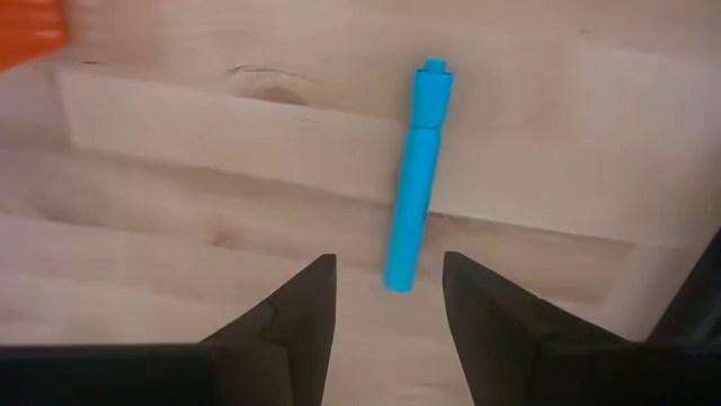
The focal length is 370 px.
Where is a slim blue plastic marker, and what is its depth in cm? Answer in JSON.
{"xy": [414, 178], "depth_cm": 17.8}
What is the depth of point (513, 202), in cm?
19.5
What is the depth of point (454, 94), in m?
0.174
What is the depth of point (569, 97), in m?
0.170
